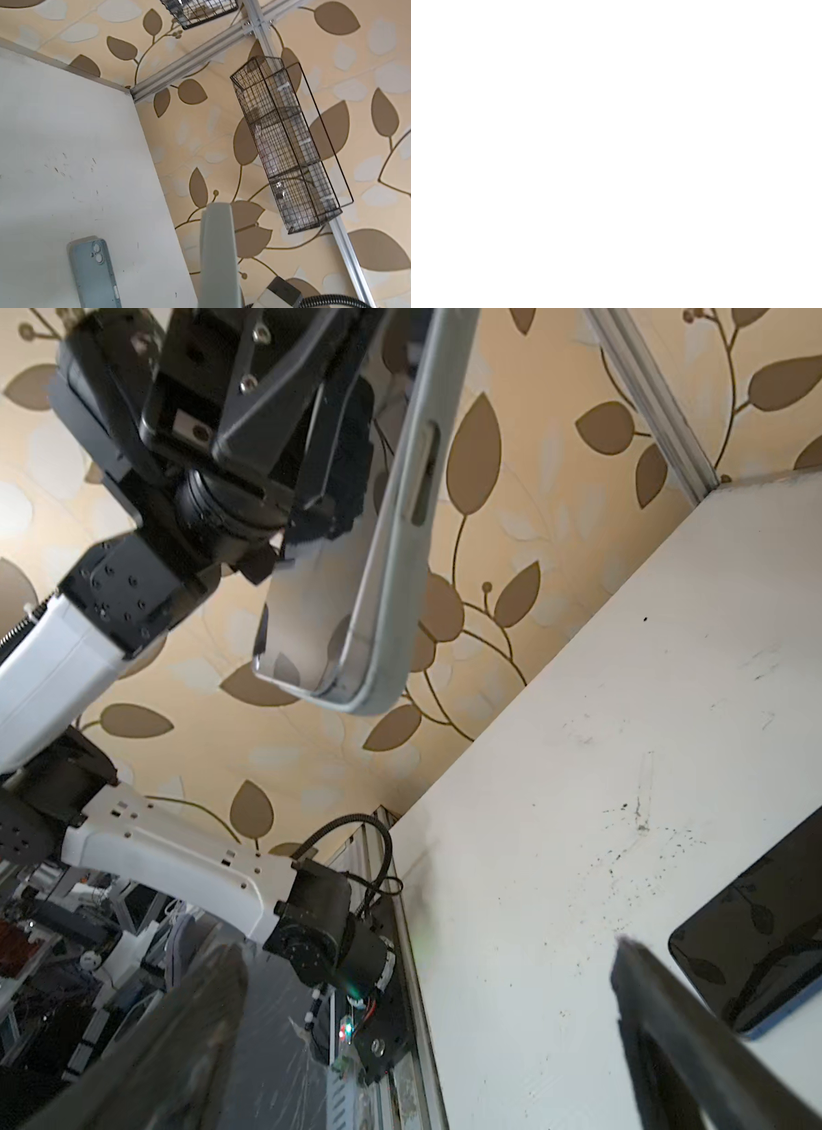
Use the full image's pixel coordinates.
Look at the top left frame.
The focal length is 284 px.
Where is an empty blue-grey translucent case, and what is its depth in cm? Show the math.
Position in the image: (97, 288)
Endpoints: (77, 292), (115, 283)
Span in pixels = sqrt((115 - 77)**2 + (292 - 283)**2) = 39 px
Physical span ~ 7.1 cm
Depth = focal length * physical span / span in pixels = 284 * 7.1 / 39 = 51.7 cm
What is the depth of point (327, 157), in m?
0.71
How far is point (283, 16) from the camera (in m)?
0.75
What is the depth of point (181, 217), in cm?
85.5
